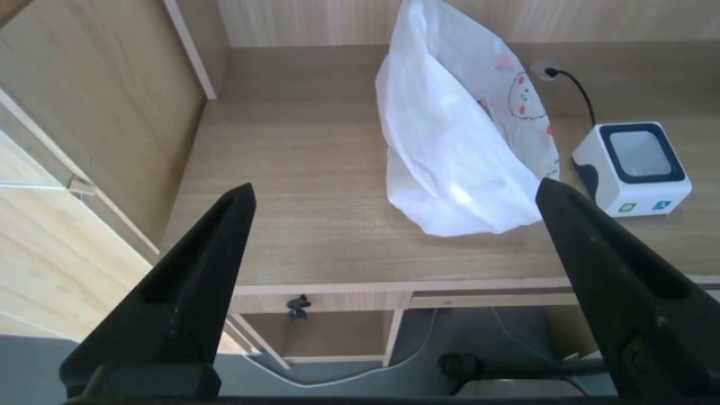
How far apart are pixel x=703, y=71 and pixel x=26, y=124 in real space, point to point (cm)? I get 92.0 cm.
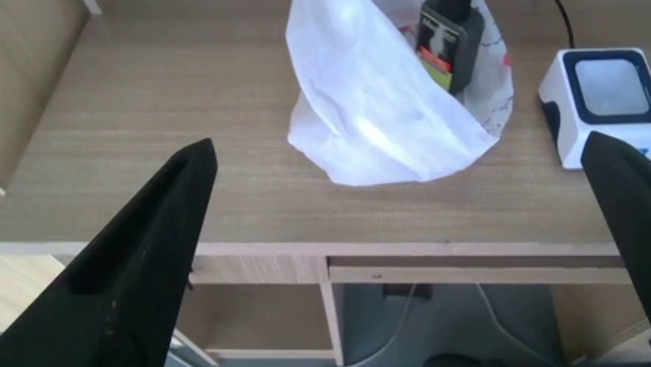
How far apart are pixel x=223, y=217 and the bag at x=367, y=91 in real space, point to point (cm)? I get 17.3 cm.
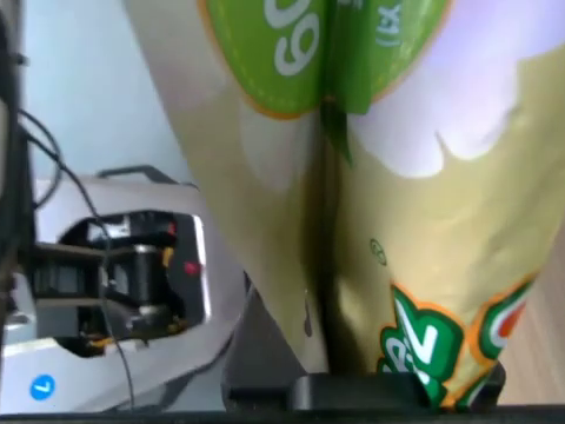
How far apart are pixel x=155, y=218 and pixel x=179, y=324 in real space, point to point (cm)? I get 26.0 cm.
